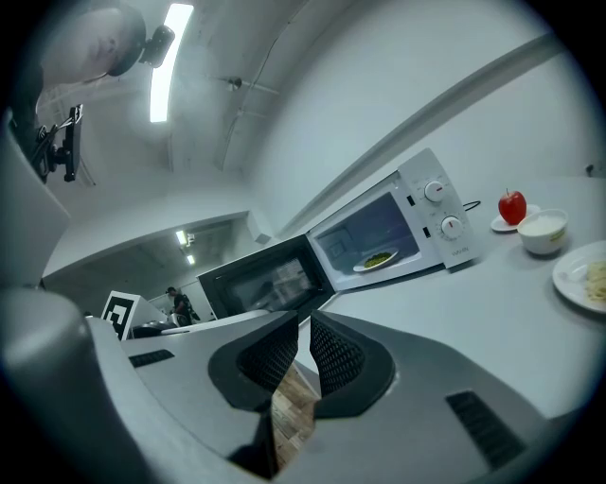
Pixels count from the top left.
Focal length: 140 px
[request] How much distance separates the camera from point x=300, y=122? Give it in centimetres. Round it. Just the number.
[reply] 144
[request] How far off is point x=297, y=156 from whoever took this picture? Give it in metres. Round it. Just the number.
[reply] 1.65
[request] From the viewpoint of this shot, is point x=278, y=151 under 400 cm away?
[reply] Yep
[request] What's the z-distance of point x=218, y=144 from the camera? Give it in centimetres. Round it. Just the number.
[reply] 206
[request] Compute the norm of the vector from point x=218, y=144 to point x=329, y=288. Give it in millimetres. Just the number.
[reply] 2966
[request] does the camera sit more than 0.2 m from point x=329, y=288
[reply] Yep
